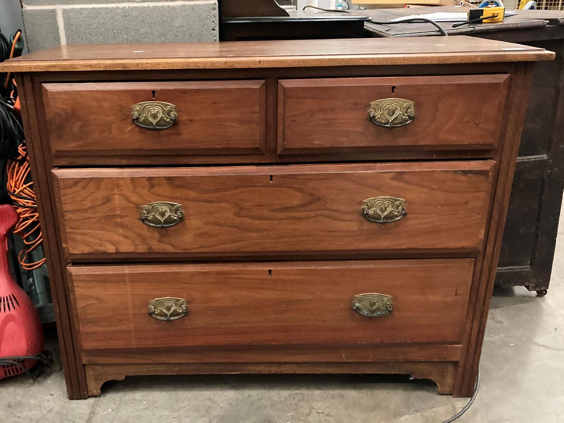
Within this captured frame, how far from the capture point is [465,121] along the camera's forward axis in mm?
940

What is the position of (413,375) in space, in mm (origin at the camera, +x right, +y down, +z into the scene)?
(326, 407, 1179)

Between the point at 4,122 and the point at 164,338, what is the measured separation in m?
0.68

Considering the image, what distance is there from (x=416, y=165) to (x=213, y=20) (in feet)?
2.33

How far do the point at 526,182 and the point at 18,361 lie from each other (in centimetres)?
149

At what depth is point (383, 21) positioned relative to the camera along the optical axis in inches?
62.6

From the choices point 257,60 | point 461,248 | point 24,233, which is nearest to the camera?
point 257,60

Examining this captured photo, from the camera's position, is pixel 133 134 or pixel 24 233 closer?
pixel 133 134

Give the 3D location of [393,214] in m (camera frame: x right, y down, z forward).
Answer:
(0.23, 0.01, 1.00)

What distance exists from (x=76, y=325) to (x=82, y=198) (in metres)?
0.31

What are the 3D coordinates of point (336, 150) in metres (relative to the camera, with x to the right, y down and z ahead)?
(0.11, -0.12, 0.96)

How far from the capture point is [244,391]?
3.95ft

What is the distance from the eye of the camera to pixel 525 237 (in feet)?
4.92

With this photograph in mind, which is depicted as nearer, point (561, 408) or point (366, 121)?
point (366, 121)

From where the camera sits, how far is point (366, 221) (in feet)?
3.32

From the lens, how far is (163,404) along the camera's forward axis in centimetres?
116

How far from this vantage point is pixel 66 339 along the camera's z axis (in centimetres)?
110

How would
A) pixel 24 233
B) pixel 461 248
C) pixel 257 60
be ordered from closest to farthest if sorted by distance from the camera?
pixel 257 60 → pixel 461 248 → pixel 24 233

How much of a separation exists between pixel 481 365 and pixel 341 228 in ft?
2.11

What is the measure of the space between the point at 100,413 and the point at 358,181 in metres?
0.82

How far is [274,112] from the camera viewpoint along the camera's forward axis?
932mm

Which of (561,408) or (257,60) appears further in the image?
(561,408)

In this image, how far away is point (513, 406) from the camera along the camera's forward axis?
3.85ft
